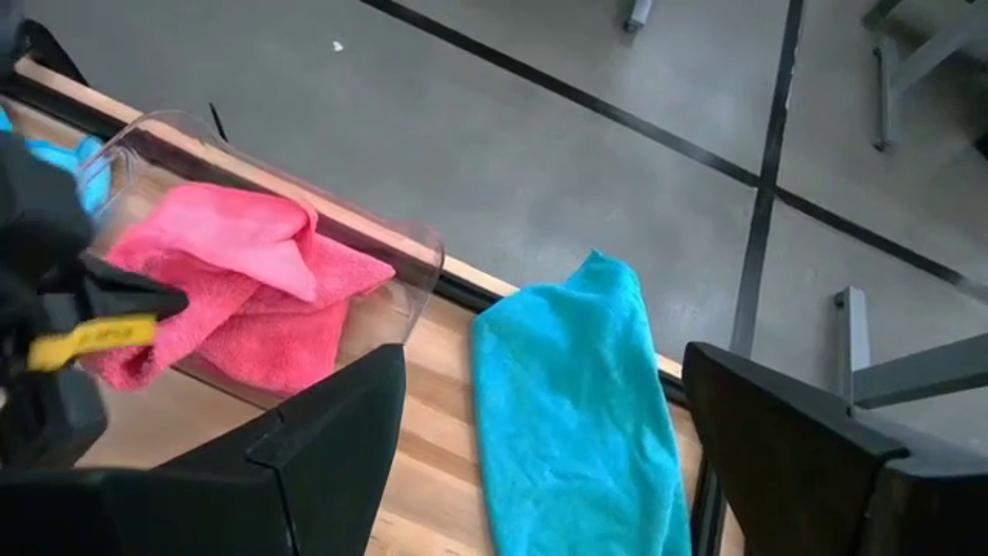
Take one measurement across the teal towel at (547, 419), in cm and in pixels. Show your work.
Physical size: about 16.9 cm
Endpoints: (479, 432), (663, 399)
Apparent size = sqrt((663 - 479)^2 + (432 - 399)^2) = 187 px
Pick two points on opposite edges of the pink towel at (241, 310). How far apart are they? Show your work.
Physical size: about 15.5 cm
Endpoints: (231, 377), (261, 195)
Apparent size = sqrt((261 - 231)^2 + (377 - 195)^2) = 184 px
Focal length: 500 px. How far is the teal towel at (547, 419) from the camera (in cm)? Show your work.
Depth = focal length * physical size / apparent size = 500 * 16.9 / 187 = 45.2 cm
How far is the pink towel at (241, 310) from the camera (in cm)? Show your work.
Depth = focal length * physical size / apparent size = 500 * 15.5 / 184 = 42.1 cm
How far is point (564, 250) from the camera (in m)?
1.57
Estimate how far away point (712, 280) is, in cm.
165.2
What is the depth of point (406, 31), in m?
1.83
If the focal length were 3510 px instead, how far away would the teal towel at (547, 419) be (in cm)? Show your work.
Depth = focal length * physical size / apparent size = 3510 * 16.9 / 187 = 317.2 cm
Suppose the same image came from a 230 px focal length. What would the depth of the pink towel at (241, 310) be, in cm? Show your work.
Depth = focal length * physical size / apparent size = 230 * 15.5 / 184 = 19.4 cm
